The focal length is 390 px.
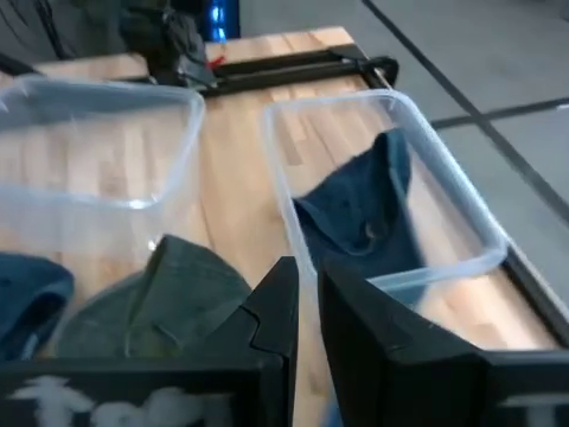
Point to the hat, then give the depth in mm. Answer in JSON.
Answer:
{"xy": [357, 220], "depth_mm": 438}

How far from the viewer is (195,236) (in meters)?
0.513

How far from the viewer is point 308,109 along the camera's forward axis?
68.8 centimetres

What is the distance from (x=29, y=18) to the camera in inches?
57.94

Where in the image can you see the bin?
(458, 189)

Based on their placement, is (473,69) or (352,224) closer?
(352,224)

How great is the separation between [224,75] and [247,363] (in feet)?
2.468

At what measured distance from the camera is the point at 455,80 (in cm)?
223.3

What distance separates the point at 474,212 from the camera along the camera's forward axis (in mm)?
376

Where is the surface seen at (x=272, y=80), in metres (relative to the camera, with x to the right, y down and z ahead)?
(-0.024, -0.250, 0.722)

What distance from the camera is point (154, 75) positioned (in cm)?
63.8

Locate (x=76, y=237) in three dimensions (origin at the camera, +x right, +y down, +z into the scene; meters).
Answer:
(-0.246, 0.029, 0.449)

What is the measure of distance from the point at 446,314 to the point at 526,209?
58.62 inches

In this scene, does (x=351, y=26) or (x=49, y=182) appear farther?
(x=351, y=26)

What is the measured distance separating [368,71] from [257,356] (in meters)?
0.758

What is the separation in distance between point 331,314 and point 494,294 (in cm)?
45.6

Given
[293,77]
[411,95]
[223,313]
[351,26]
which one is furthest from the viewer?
[351,26]

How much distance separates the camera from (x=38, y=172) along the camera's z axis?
57.0cm

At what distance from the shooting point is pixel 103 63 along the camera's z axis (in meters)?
0.762
